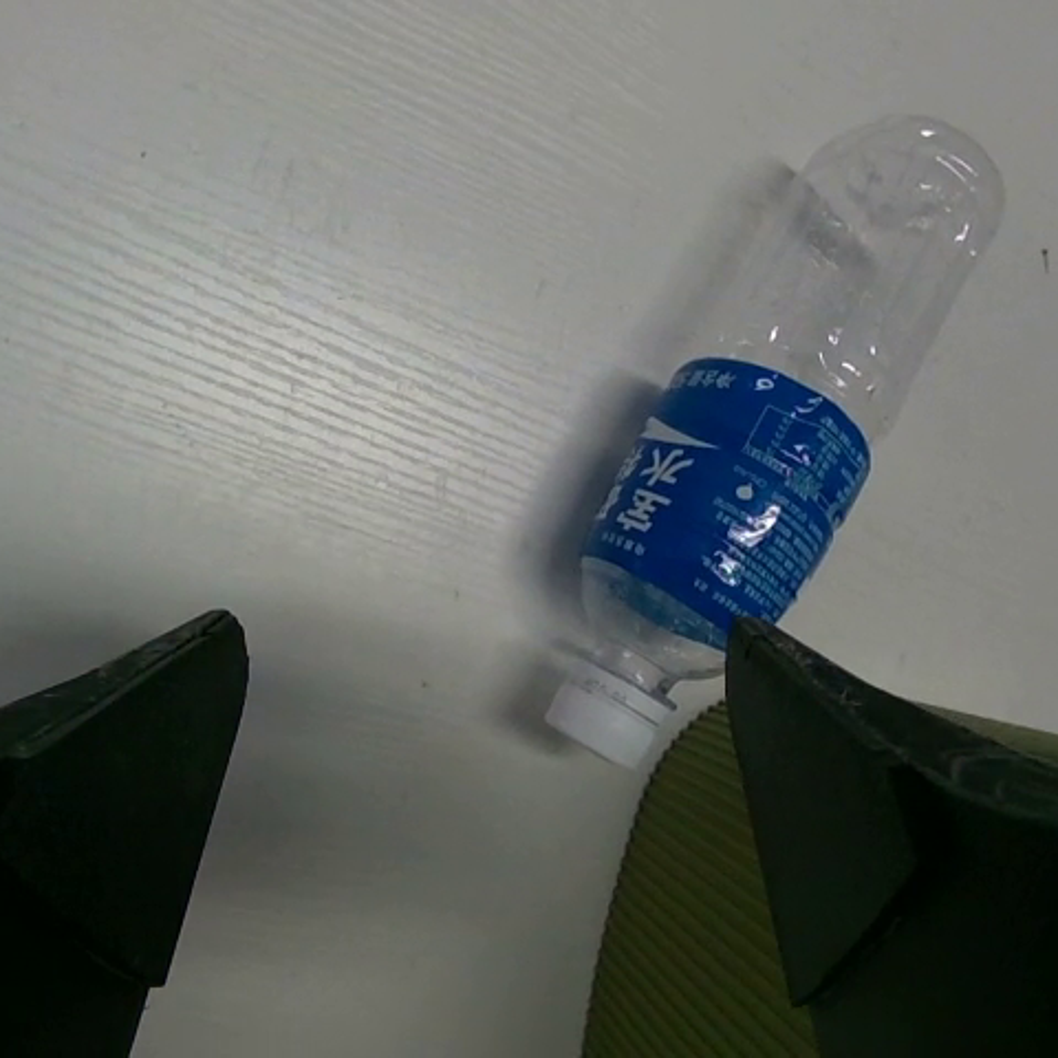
I need the width of the blue-labelled bottle. Report lengths in centimeters. Format: JSON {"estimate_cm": 6.1}
Tell me the actual length of the blue-labelled bottle. Report lengths in centimeters. Format: JSON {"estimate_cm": 21.0}
Estimate the distance between the camera and the blue-labelled bottle. Report lengths in centimeters. Format: JSON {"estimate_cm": 22.8}
